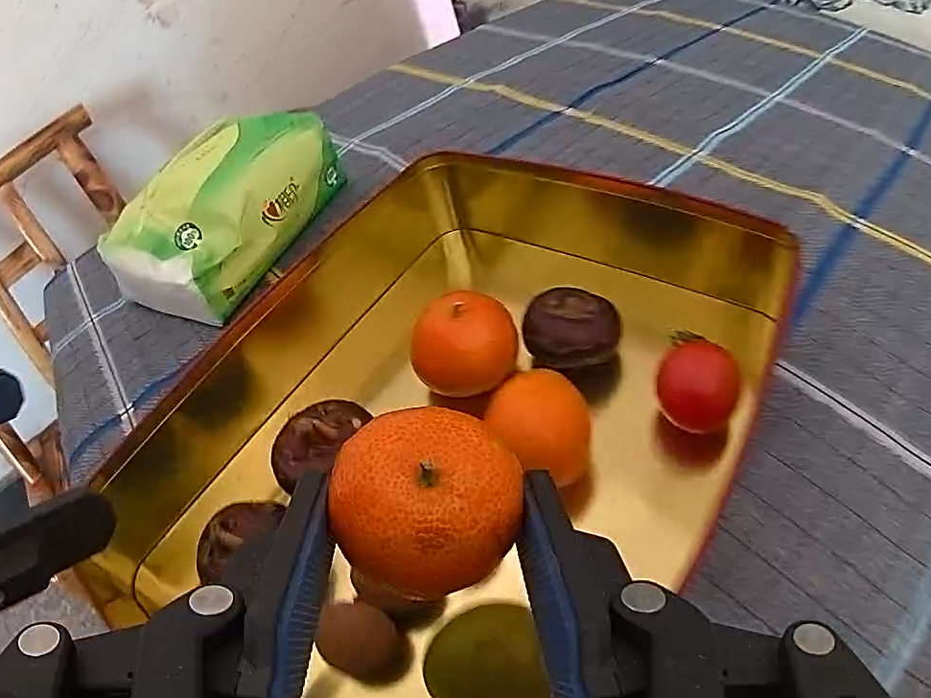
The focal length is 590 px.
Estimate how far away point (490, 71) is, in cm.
44.5
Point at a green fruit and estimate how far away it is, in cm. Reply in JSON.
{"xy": [482, 668], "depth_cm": 13.3}
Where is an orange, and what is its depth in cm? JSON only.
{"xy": [424, 504], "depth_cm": 10.2}
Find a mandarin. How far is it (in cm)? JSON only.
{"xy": [466, 331], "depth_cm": 21.1}
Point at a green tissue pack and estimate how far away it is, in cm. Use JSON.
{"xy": [211, 222], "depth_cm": 29.6}
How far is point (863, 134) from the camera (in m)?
0.282
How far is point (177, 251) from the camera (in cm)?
29.3
